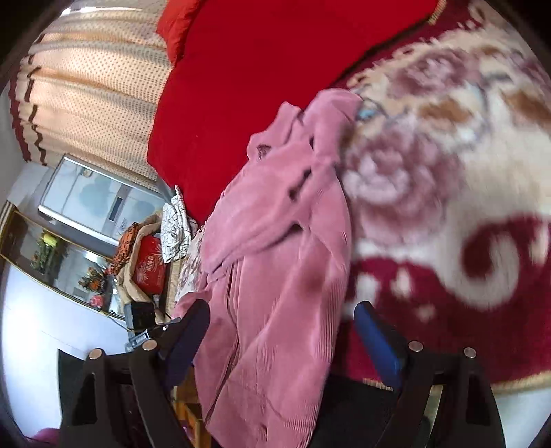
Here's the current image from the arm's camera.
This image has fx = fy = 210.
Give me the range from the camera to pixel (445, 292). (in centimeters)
roughly 9.3 centimeters
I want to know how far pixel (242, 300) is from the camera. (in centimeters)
roughly 23.9 centimeters
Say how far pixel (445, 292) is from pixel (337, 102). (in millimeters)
roughly 225 millimeters
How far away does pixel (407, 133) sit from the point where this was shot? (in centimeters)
roughly 14.6 centimeters
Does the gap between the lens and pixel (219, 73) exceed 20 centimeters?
yes
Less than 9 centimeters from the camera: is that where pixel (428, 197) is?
no
